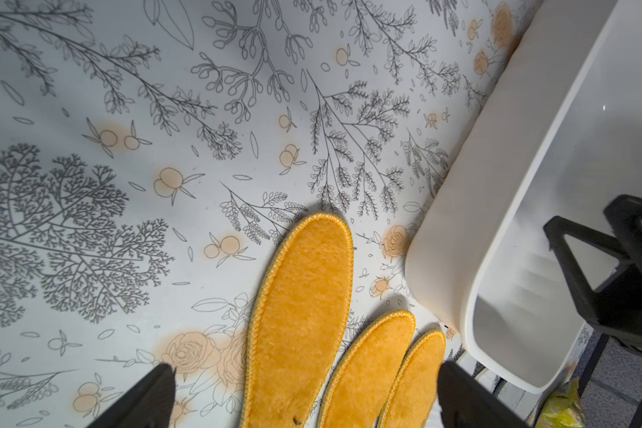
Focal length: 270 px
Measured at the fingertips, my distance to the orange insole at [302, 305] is 9.6 centimetres.
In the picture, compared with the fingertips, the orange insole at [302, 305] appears higher.
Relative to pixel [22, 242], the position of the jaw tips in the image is lower.
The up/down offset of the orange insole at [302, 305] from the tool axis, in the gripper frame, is 4.8 centimetres down.
